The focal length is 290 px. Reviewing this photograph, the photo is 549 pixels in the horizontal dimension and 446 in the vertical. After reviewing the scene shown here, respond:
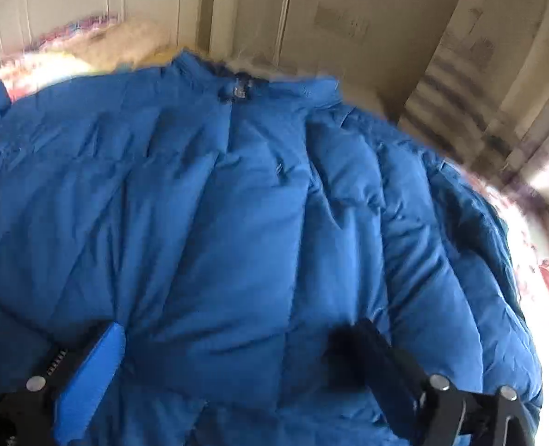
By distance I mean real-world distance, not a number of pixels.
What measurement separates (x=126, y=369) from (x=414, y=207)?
6.97 inches

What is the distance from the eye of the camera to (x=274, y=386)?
8.9 centimetres

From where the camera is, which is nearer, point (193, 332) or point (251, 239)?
point (193, 332)

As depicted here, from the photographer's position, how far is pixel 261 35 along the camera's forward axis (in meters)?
0.83

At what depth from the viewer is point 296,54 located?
33.96 inches

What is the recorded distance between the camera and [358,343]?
3.87 inches

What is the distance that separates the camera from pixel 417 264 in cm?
13.8

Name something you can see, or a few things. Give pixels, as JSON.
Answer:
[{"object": "striped curtain", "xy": [471, 81]}]

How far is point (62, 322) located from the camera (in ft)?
0.28

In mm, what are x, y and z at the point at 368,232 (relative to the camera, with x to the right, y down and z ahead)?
(49, 4, 142)

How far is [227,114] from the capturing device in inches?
7.35

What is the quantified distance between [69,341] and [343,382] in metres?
0.11

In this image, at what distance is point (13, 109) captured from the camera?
0.595 feet

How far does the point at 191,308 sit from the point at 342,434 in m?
0.07

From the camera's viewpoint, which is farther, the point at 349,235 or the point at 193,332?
the point at 349,235

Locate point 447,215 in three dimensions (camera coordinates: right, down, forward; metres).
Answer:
(0.124, -0.008, 0.177)

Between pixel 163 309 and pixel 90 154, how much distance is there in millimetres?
121
